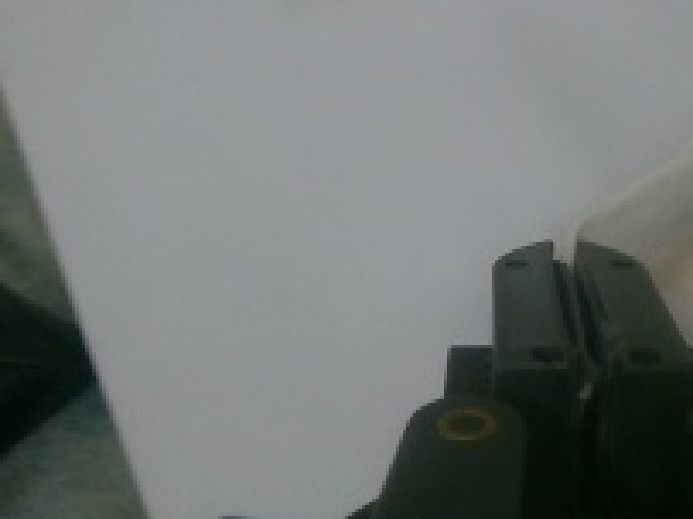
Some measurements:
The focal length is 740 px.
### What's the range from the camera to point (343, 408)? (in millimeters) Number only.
141

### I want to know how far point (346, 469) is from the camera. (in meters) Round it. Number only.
0.14

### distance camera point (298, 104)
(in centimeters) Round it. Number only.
16

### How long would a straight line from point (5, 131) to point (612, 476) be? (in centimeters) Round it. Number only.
29

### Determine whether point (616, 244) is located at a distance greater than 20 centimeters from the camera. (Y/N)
N

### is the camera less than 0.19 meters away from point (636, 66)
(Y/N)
Y

